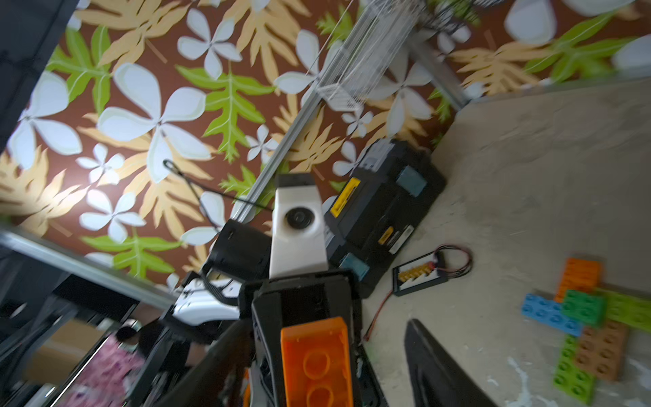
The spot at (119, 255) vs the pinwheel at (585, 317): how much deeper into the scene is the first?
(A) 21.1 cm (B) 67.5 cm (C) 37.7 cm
(C)

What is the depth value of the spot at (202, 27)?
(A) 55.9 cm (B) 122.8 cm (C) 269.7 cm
(A)

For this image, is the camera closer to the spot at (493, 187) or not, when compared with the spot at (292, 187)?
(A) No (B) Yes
(A)

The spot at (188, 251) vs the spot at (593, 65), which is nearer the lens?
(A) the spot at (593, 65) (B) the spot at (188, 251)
(A)

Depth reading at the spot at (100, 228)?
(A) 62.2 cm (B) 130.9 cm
(A)

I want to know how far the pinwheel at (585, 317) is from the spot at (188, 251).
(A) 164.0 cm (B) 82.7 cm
(B)

